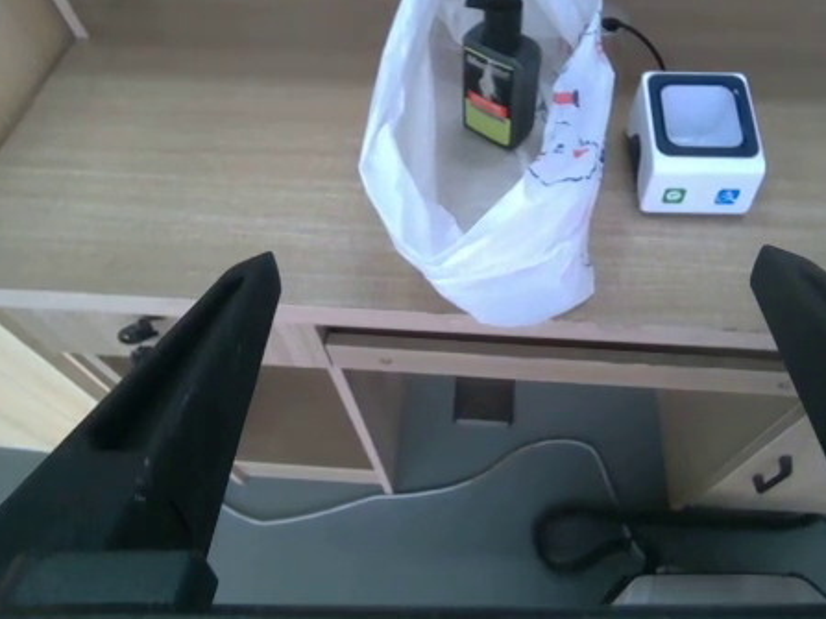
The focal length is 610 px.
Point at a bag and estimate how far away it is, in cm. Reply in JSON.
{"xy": [485, 174], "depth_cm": 55.8}
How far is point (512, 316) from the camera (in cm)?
44.6
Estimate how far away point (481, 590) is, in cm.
102.0
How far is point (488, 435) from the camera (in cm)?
116.1
